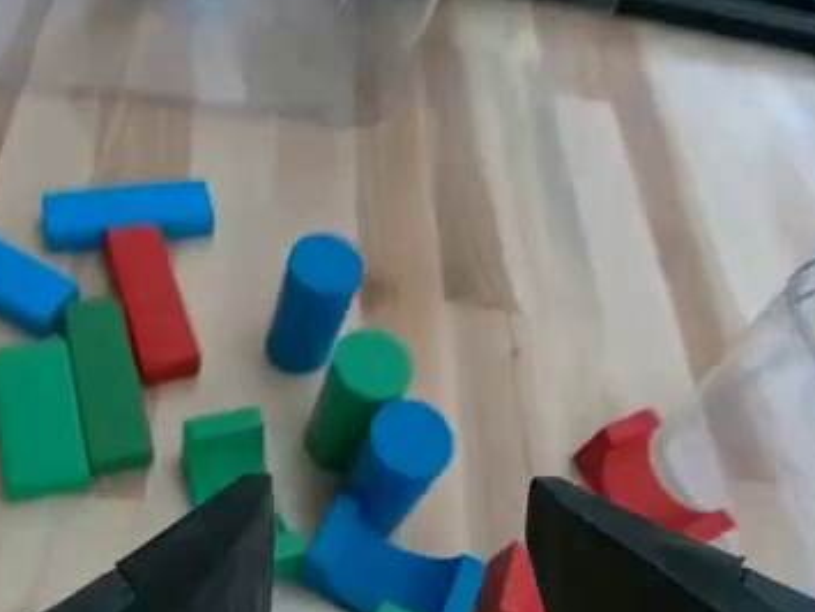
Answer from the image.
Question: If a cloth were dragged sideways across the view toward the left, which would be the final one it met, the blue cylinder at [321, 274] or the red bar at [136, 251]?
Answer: the red bar

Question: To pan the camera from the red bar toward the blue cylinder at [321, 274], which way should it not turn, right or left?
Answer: left

